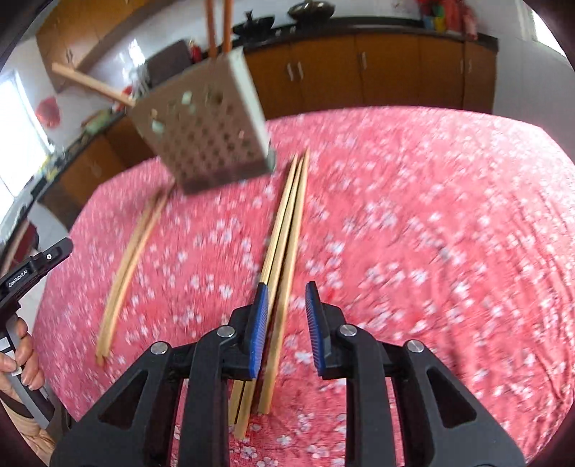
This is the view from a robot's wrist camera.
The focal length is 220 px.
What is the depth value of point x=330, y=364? 65 millimetres
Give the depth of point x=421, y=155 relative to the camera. 211 millimetres
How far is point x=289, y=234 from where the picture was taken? 185 millimetres
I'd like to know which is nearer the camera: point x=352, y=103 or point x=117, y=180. point x=117, y=180
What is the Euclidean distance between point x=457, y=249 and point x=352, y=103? 1324 millimetres
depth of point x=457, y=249 136 millimetres
